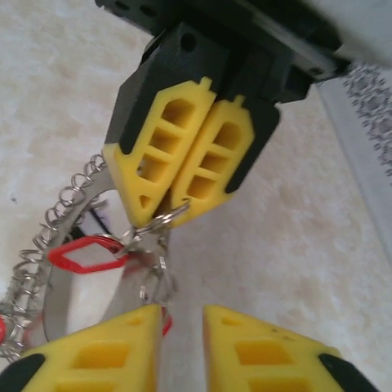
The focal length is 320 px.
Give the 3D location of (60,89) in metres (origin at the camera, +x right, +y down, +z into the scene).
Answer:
(-0.139, -0.110, 0.324)

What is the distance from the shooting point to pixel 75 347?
6.5cm

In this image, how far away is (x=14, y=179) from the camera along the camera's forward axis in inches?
9.86

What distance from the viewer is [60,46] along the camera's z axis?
0.355 m

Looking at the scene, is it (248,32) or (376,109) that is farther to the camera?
(376,109)

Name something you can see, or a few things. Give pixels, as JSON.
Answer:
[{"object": "split ring", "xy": [173, 215]}, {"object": "keyring", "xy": [51, 216]}]

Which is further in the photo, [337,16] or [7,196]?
[7,196]

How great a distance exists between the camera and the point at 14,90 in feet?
0.959

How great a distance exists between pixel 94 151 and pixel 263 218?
0.213 metres

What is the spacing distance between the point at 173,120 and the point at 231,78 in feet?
0.087

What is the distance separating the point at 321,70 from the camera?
0.137 meters

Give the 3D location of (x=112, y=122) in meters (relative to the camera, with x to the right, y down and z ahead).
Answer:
(-0.037, -0.032, 0.139)

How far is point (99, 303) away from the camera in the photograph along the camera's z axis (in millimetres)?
240

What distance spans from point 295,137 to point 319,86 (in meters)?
0.310

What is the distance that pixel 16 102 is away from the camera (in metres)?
0.286

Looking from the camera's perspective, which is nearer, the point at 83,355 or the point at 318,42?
the point at 83,355

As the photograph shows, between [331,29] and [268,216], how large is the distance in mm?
324

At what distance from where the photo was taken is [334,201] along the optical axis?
512 mm
